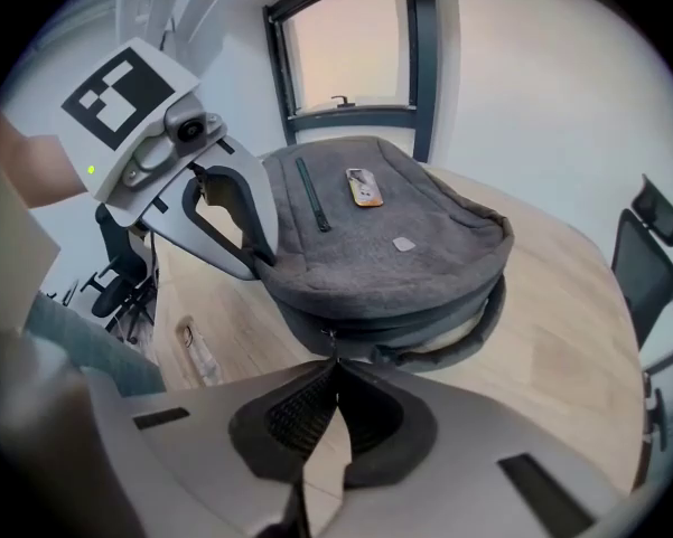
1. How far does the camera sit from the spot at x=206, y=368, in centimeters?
13.1 centimeters
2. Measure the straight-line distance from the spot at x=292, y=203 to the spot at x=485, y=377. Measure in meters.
0.287 meters
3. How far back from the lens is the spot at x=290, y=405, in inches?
2.2 inches
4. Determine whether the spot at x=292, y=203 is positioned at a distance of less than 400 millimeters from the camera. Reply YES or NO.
YES
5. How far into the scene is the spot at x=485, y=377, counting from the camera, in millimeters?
99 millimeters
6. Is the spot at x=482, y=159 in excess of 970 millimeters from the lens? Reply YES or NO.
NO
